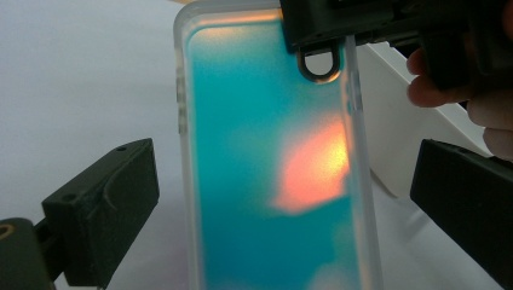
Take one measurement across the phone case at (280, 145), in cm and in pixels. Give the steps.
Actual span: about 7.3 cm
Edge pixels: (183, 153), (363, 139)
Apparent span = sqrt((363 - 183)^2 + (153 - 139)^2) = 181 px
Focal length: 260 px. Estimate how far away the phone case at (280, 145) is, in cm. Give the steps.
Depth = focal length * actual span / apparent span = 260 * 7.3 / 181 = 10.5 cm
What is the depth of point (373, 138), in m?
0.29
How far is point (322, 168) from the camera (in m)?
0.11
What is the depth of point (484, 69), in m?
0.10
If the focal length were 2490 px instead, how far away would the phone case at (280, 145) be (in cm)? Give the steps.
Depth = focal length * actual span / apparent span = 2490 * 7.3 / 181 = 100.4 cm
